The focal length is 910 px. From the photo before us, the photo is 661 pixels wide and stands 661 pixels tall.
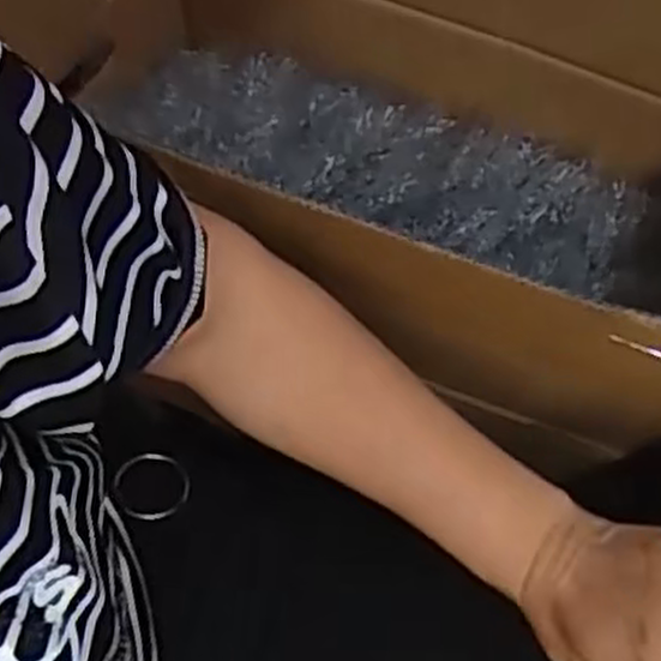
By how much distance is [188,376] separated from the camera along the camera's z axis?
1.494ft

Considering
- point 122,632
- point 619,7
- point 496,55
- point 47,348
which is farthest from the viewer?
point 496,55

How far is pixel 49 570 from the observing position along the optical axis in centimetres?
31.9

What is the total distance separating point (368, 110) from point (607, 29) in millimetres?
250

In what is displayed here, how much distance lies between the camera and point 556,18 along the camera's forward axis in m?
0.729

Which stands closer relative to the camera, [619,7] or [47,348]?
[47,348]

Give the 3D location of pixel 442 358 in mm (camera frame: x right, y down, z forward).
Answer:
(72, 17, 588)

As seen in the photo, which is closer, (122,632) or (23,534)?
(23,534)

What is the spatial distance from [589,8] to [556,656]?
0.515 m

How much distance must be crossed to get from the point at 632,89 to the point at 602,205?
11.6 centimetres

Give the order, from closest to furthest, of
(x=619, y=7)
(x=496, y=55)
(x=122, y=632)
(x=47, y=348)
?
1. (x=47, y=348)
2. (x=122, y=632)
3. (x=619, y=7)
4. (x=496, y=55)

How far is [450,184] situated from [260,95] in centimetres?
21.6

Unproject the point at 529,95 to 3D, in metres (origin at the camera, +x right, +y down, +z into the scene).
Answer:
(0.184, -0.219, 0.813)

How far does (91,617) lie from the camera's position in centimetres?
34.7

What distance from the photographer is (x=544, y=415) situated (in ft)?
1.943

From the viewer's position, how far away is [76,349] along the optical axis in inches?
11.51

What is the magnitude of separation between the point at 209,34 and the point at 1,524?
2.256 feet

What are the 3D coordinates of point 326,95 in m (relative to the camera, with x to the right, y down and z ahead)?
(-0.004, -0.232, 0.883)

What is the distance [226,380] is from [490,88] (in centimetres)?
49.3

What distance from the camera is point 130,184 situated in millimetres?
335

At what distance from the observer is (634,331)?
1.574 feet

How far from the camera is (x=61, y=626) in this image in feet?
1.079

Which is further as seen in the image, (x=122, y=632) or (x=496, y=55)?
(x=496, y=55)
